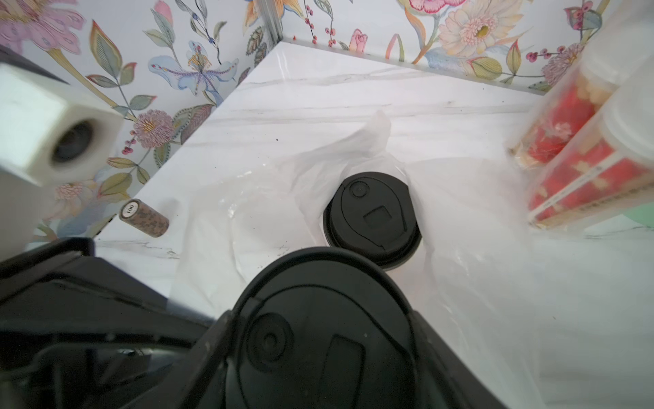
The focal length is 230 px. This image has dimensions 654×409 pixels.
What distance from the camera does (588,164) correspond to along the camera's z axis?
0.812 feet

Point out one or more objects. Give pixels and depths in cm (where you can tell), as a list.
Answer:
- small brown cylinder (144, 218): 39.2 cm
- transparent plastic carrier bag (248, 229)

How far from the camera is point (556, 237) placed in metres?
0.333

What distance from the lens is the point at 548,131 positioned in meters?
0.322

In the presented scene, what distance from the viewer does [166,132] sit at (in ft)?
1.862

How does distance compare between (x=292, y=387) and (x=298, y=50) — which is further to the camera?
(x=298, y=50)

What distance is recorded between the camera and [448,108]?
0.475 m

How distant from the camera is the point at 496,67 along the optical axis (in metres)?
0.500

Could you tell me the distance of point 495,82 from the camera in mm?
505

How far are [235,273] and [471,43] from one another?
0.644 metres

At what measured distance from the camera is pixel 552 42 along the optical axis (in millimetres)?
430

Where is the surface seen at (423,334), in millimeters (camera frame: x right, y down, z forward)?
(35, 43, 76)

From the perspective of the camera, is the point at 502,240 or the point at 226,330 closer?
the point at 226,330

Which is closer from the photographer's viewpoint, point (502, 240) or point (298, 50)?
point (502, 240)

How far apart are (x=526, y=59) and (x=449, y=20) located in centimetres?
17.3

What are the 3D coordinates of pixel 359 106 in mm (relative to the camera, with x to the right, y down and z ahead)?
(90, -187, 513)

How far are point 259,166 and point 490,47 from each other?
0.541 metres

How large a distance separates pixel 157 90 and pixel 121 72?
0.234 ft
